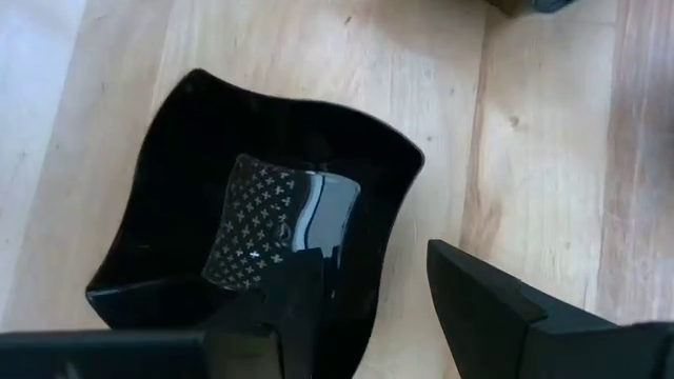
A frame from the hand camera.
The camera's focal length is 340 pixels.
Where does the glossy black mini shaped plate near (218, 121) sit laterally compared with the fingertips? 56 mm left
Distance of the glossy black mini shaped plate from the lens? 127 mm
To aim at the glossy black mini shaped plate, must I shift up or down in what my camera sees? up
